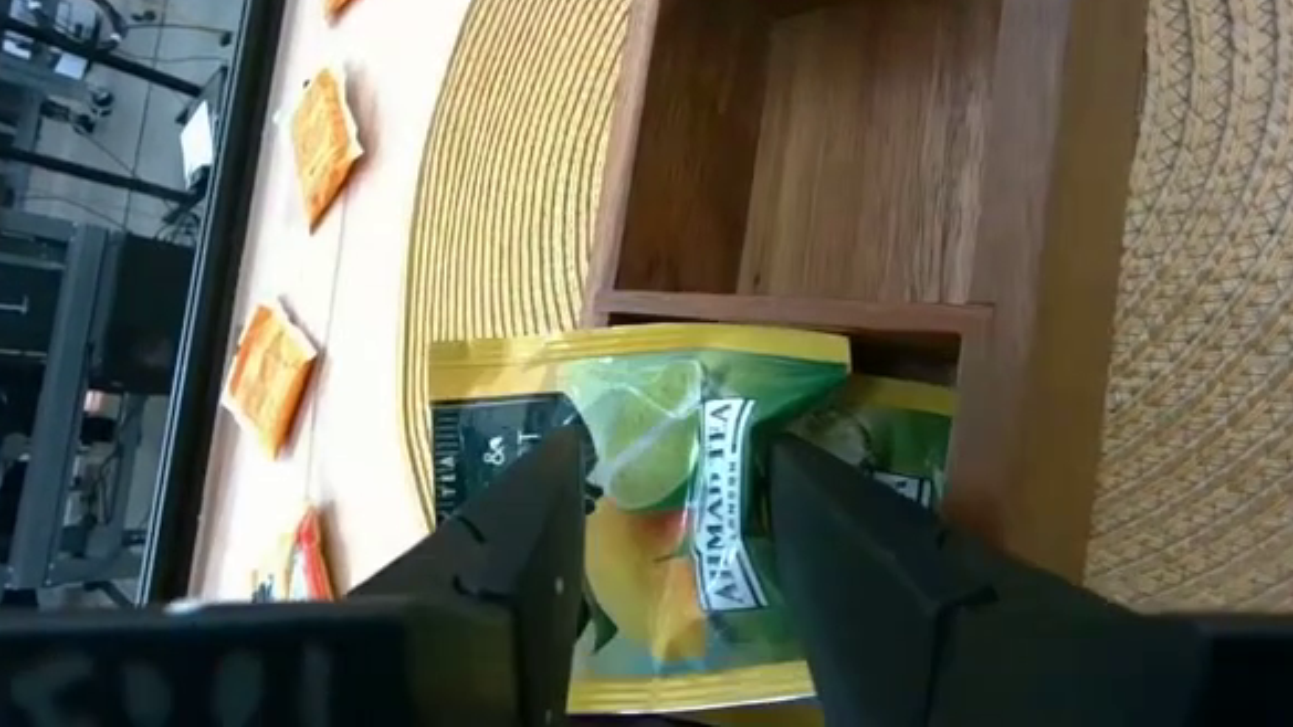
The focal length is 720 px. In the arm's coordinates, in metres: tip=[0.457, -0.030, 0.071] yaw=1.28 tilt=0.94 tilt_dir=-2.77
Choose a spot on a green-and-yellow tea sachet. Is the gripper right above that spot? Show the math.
Green-and-yellow tea sachet: at (679, 383)
Where the gripper would land: (695, 463)
Error right in the image ≈ -0.003 m
Error up in the image ≈ 0.014 m
Image right, in the arm's axes = (cos(yaw), sin(yaw)) = (cos(1.28), sin(1.28)) = (0.287, 0.958)
Image up, in the arm's axes = (-sin(yaw), cos(yaw)) = (-0.958, 0.287)
Move = error right × image right + error up × image up = -0.003 × (0.287, 0.958) + 0.014 × (-0.958, 0.287) = (-0.014, 0.001) m
Target = tip + move = (0.457, -0.030) + (-0.014, 0.001) = (0.443, -0.029) m
Length of the move = √((-0.014)² + 0.001²) = 0.014 m
Lined up (within 0.02 m)? 0.014 < 0.02, so yes
